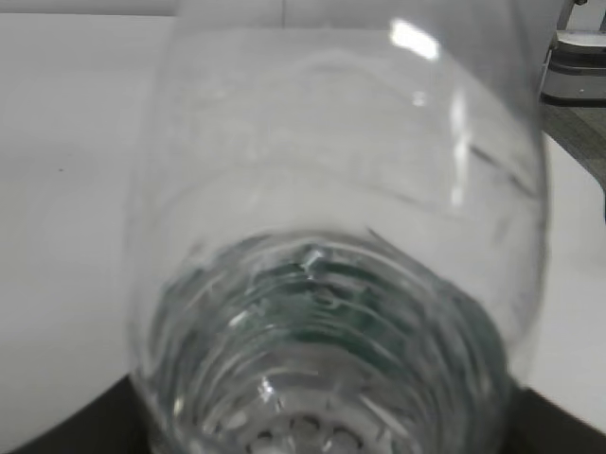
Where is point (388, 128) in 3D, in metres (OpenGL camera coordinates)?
(0.065, 0.063, -0.352)

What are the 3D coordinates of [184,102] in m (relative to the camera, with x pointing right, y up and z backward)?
(-0.095, 0.087, -0.373)

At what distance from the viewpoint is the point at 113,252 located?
233 millimetres

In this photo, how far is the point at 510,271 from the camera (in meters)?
0.233

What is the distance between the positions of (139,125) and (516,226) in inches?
10.41

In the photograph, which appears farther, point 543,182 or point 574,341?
point 543,182

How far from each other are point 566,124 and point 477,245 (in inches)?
82.28

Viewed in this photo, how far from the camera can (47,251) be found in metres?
0.232

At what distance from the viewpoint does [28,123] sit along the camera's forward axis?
34.1 centimetres

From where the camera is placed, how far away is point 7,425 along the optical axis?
0.525 ft

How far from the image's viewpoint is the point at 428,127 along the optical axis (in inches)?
14.07

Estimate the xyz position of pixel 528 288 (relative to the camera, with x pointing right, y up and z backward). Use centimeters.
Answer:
(10.9, -3.7, -22.6)

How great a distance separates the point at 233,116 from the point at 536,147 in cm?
22.5

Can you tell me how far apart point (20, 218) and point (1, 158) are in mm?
75

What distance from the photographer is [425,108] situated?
38.6 centimetres

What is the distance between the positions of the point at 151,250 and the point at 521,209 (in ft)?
0.690

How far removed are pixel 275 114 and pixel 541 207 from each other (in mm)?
197

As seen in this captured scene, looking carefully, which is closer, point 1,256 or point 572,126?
point 1,256

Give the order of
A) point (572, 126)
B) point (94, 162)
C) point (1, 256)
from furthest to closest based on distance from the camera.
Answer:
1. point (572, 126)
2. point (94, 162)
3. point (1, 256)

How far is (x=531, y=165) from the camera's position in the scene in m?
0.324

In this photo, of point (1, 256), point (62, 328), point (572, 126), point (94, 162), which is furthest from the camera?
point (572, 126)

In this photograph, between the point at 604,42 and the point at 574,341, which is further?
the point at 604,42

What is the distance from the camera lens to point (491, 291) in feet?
0.728
